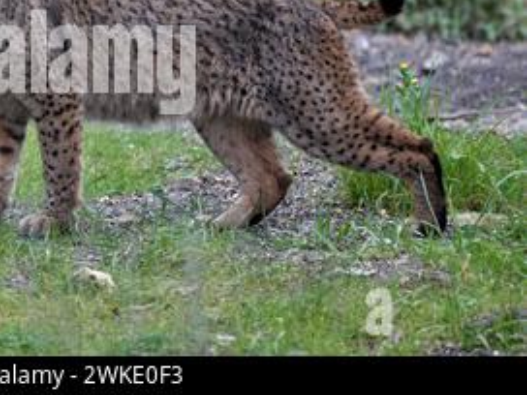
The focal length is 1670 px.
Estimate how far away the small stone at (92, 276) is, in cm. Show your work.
Edges: (74, 271), (115, 284)
True span ≈ 17.8 cm
Span in pixels = √((115 - 74)² + (284 - 271)²) = 43 px
Distance from the camera = focal length · true span / span in pixels = 1670 · 17.8 / 43 = 691.3 cm
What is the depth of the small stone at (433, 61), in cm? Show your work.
Edges: (422, 73), (444, 52)
True span ≈ 21.3 cm
Span in pixels = √((444 - 422)² + (73 - 52)²) = 30 px
Distance from the camera = focal length · true span / span in pixels = 1670 · 21.3 / 30 = 1185.7 cm
